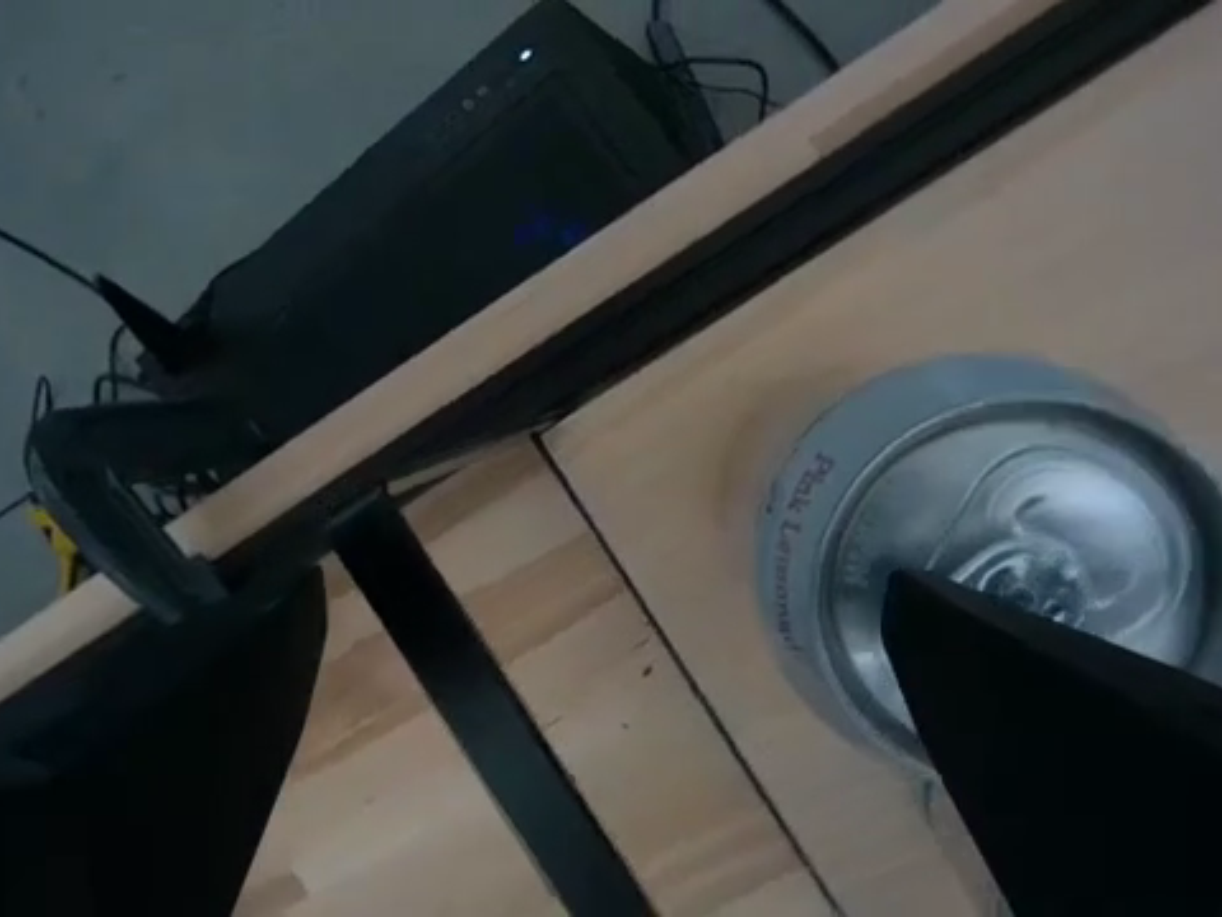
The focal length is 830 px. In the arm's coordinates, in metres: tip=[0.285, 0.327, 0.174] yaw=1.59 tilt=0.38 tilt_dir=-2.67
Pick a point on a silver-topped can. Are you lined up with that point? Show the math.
Silver-topped can: at (983, 472)
Going straight down, the gripper lands at: (654, 530)
Error right in the picture ~ 0.047 m
Error up in the picture ~ 0.018 m
Picture right, in the arm's axes = (cos(yaw), sin(yaw)) = (cos(1.59), sin(1.59)) = (-0.019, 1.000)
Picture up, in the arm's axes = (-sin(yaw), cos(yaw)) = (-1.000, -0.019)
Move = error right * picture right + error up * picture up = 0.047 * (-0.019, 1.000) + 0.018 * (-1.000, -0.019) = (-0.019, 0.047) m
Target = tip + move = (0.285, 0.327) + (-0.019, 0.047) = (0.266, 0.374) m
Length of the move = sqrt((-0.019)**2 + 0.047**2) = 0.051 m
Lined up (within 0.02 m)? 0.051 >= 0.02, so no
